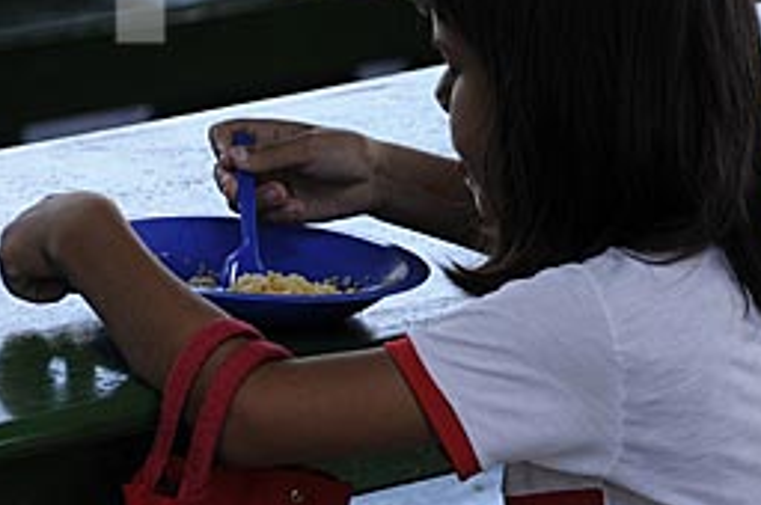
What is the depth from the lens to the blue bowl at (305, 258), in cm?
410.9
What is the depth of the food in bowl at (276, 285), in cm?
400.0
